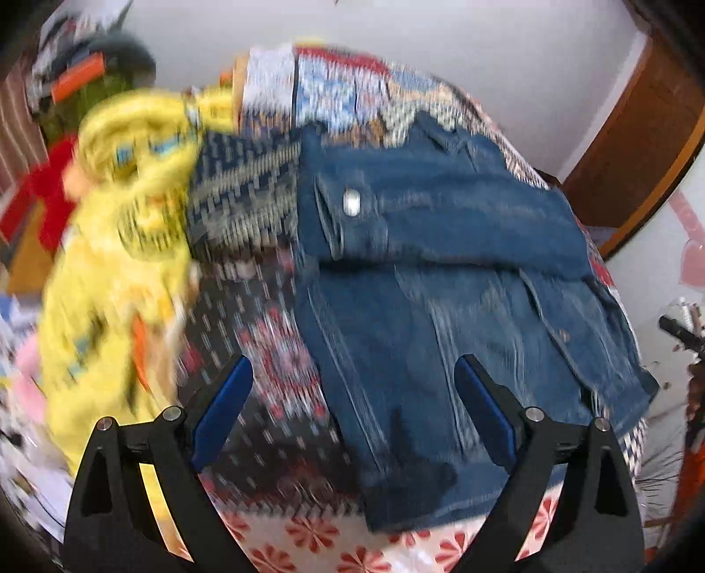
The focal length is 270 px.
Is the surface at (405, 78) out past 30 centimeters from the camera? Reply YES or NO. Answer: YES.
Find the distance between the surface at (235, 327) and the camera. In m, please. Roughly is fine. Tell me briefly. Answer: The distance between the lens and the surface at (235, 327) is 0.22 meters.
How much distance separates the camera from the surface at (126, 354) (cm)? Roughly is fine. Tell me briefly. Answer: The depth of the surface at (126, 354) is 19 centimeters.
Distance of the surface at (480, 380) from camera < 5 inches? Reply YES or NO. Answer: YES.
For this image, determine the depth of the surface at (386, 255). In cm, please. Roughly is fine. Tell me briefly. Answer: Along the camera's viewing axis, the surface at (386, 255) is 25 centimeters out.
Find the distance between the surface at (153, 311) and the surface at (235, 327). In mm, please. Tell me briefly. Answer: distance from the surface at (153, 311) to the surface at (235, 327) is roughly 91 millimeters
